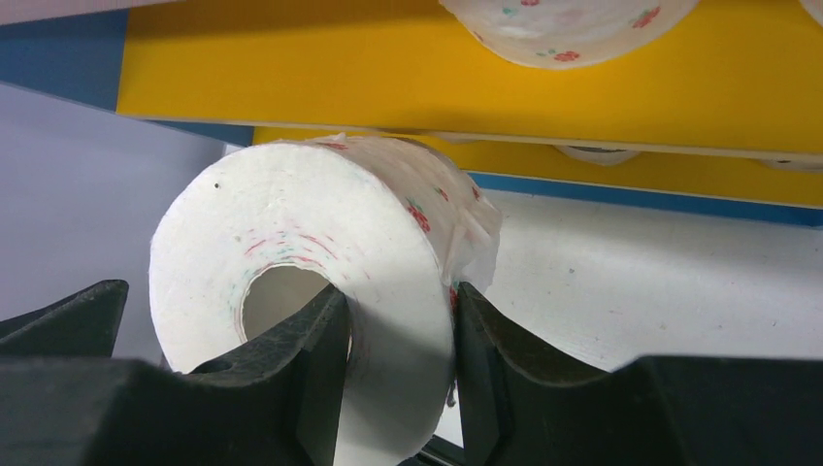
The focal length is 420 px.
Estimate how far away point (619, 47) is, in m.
0.157
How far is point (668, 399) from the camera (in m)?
0.031
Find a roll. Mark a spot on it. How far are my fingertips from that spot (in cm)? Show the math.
Where the fingertips would meet: pixel (399, 284), depth ≈ 14.9 cm
Roll: pixel (355, 213), depth ≈ 11.8 cm
Ahead = object depth − fingertip depth = 11.8 − 14.9 = -3.1 cm
Right of the fingertips ≈ -1.2 cm
Down from the fingertips ≈ -2.4 cm
Total distance = √(ahead² + right² + down²) = √((-3.1)² + (-1.2)² + (-2.4)²) = 4.1 cm
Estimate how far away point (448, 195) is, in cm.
15.7
